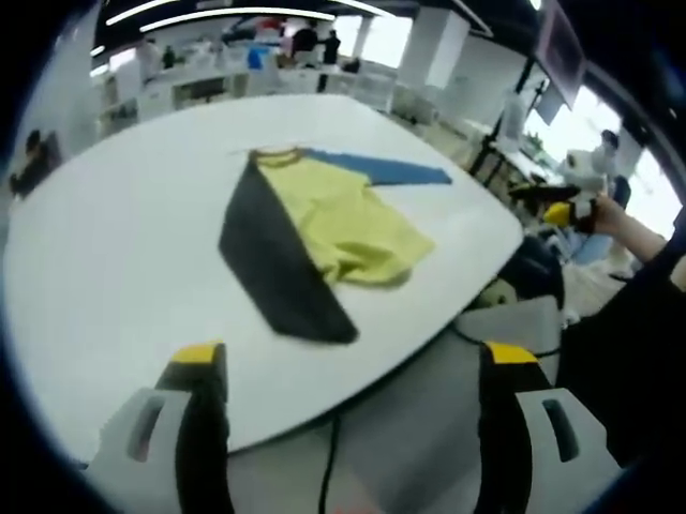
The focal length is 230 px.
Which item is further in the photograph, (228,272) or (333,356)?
(228,272)

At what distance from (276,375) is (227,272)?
0.517ft

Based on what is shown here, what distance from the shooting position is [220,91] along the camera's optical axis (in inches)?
84.32

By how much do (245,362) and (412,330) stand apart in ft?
0.733

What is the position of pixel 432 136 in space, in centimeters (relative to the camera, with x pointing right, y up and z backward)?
(137.7, 194.2, -336.3)

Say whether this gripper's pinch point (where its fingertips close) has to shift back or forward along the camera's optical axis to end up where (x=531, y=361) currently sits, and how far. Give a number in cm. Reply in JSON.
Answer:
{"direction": "back", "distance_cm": 5.6}

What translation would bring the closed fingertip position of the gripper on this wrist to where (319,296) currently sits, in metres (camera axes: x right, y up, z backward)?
(-0.036, -0.005, -0.148)

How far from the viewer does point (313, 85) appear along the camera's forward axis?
2032 millimetres

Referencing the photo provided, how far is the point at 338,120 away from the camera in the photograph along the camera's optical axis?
767 mm

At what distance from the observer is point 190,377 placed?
0.062m

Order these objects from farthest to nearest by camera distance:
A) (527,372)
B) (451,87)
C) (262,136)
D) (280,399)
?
(451,87) > (262,136) > (280,399) > (527,372)

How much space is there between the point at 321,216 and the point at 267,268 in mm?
148

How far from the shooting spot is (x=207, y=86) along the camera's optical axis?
1.941 metres

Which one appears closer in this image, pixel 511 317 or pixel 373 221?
pixel 511 317

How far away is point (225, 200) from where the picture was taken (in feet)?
1.233

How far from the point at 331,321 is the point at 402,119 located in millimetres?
3885

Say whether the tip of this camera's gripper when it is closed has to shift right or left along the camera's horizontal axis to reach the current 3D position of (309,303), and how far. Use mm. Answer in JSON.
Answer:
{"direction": "left", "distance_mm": 48}

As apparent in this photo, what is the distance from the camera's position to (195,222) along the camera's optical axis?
32.8cm

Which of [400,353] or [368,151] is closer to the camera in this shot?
[400,353]

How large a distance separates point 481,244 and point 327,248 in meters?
0.366

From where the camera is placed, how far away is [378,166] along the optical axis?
57.5 cm

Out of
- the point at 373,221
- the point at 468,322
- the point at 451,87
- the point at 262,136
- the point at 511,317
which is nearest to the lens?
the point at 511,317

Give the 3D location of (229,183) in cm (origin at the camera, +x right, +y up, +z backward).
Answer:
(-25.1, 13.8, -40.9)

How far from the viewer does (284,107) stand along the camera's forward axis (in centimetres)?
77.9

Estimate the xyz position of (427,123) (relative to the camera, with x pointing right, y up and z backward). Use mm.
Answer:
(1146, 1924, -2939)

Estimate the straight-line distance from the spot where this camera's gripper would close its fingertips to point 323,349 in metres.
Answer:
0.154

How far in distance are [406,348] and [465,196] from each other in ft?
1.674
